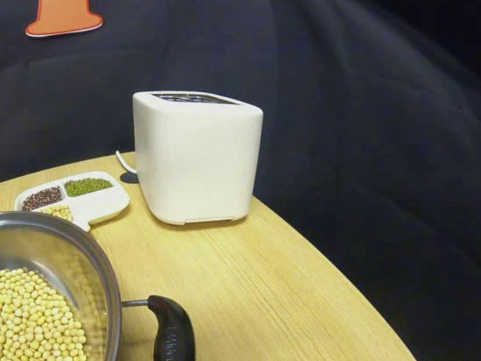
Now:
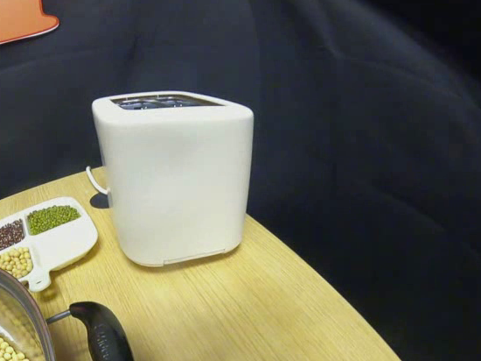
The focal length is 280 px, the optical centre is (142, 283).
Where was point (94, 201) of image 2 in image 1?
[123, 178]
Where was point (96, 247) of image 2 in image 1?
[127, 209]
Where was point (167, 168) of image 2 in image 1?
[196, 147]
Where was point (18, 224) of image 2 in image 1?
[56, 189]
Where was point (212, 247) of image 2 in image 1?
[224, 214]
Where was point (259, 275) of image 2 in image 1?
[262, 240]
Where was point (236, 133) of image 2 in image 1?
[251, 129]
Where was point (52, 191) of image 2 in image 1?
[85, 167]
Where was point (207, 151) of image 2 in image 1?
[226, 141]
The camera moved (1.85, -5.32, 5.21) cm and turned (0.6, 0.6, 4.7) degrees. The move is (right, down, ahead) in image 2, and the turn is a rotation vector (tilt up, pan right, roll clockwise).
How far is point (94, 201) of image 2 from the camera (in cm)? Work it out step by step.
Same point in image 1: (123, 178)
Lens distortion: too large to triangulate
Estimated depth ≈ 36.5 cm
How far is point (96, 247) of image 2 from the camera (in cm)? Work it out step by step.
Same point in image 1: (127, 209)
Lens distortion: too large to triangulate
Estimated depth ≈ 29.3 cm
